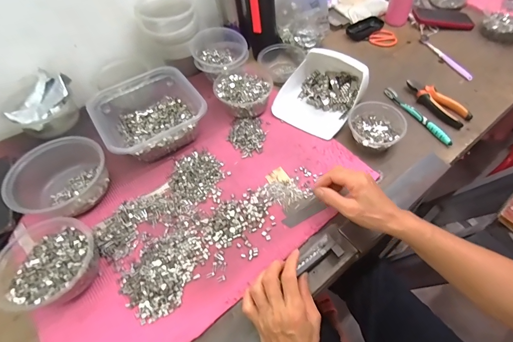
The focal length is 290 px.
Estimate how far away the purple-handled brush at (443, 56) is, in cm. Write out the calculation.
Opposite edges: (421, 37), (471, 79)
Actual size parallel to the image plane ≈ 16.8 cm
Size in the image = √((471 - 421)² + (79 - 37)²) = 65 px
Depth = focal length × actual size / size in the image = 290 × 16.8 / 65 = 75.0 cm
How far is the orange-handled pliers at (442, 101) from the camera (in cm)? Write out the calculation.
Opposite edges: (406, 80), (468, 120)
Actual size parallel to the image plane ≈ 15.9 cm
Size in the image = √((468 - 406)² + (120 - 80)²) = 74 px
Depth = focal length × actual size / size in the image = 290 × 15.9 / 74 = 62.3 cm
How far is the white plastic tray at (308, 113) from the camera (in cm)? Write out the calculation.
Opposite edges: (345, 55), (298, 128)
Actual size parallel to the image plane ≈ 18.2 cm
Size in the image = √((345 - 298)² + (128 - 55)²) = 87 px
Depth = focal length × actual size / size in the image = 290 × 18.2 / 87 = 60.7 cm
